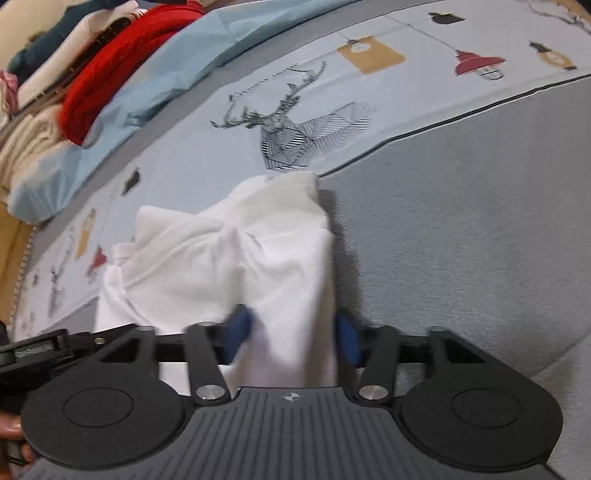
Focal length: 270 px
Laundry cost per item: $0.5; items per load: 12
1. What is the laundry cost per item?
The laundry cost is $0.5 per item.
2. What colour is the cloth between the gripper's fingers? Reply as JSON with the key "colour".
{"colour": "white"}
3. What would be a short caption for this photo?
Gripper at a crumpled white cloth
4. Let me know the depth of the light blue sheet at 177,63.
The range from the camera to the light blue sheet at 177,63 is 21 inches.
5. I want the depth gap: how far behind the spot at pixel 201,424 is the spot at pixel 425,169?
From the viewpoint, the spot at pixel 425,169 is farther than the spot at pixel 201,424 by approximately 6 inches.
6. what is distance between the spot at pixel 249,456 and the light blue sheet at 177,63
The Euclidean distance from the spot at pixel 249,456 to the light blue sheet at 177,63 measures 29 inches.
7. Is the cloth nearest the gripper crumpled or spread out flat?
Crumpled
